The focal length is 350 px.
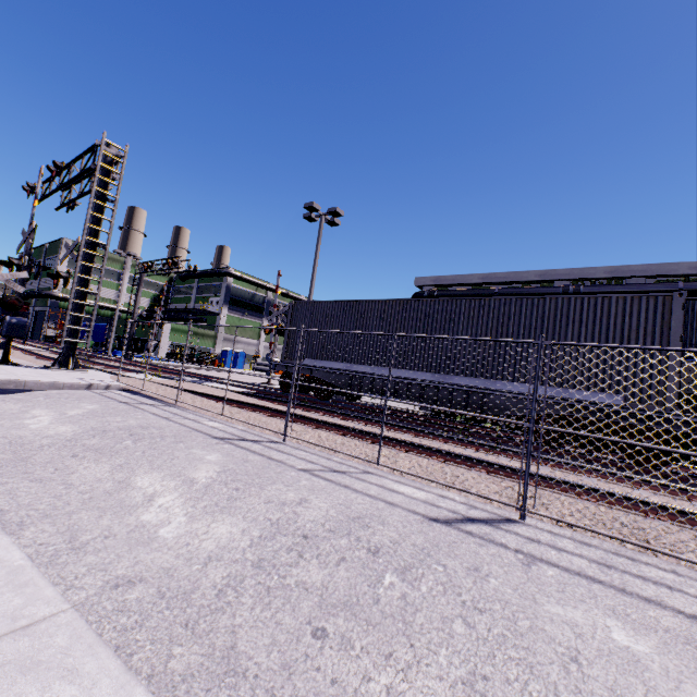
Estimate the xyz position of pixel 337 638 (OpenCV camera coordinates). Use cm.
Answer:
(-7, 188, 226)

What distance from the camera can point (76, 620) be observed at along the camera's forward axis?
1608mm

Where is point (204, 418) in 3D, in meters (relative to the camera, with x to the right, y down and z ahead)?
(-3.31, 1.61, 7.99)

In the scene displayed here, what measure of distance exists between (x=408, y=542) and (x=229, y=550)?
1.61 metres

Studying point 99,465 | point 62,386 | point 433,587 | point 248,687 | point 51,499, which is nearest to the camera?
point 248,687

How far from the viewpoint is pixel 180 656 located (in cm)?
204

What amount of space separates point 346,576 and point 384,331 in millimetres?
9711

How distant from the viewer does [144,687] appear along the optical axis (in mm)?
1335

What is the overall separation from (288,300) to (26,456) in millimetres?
59343

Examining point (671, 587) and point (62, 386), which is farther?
point (62, 386)

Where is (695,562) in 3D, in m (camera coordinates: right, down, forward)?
(3.30, 2.04, 3.31)

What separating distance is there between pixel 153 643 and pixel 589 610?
2967 millimetres

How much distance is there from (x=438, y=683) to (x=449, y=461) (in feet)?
13.7

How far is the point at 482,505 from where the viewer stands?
179 inches

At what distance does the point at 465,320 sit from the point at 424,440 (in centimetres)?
414

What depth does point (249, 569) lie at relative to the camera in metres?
2.86

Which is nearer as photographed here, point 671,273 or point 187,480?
point 187,480

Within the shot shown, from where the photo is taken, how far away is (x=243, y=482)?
13.6ft

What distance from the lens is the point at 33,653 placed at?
141 centimetres

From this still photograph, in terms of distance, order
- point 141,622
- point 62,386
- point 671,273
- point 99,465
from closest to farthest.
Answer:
point 141,622, point 99,465, point 62,386, point 671,273

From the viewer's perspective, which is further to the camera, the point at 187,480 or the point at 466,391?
the point at 466,391

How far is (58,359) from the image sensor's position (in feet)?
42.4

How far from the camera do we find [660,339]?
780 cm
